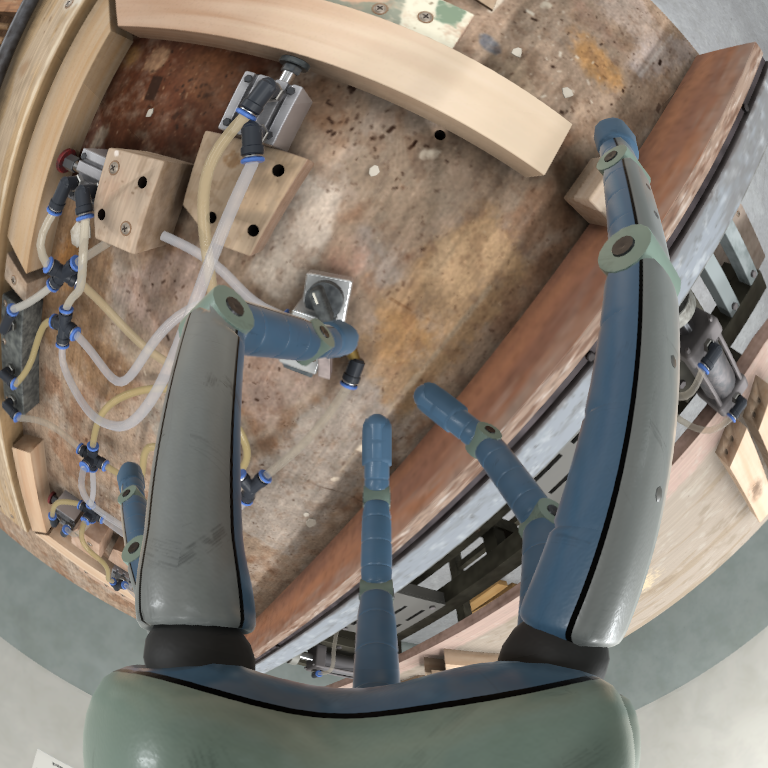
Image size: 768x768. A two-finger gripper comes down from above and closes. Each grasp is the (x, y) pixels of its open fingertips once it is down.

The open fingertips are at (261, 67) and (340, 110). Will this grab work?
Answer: No

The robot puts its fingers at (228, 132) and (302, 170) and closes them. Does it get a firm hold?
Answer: Yes

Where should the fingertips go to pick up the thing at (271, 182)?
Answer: [[235, 99], [310, 145]]

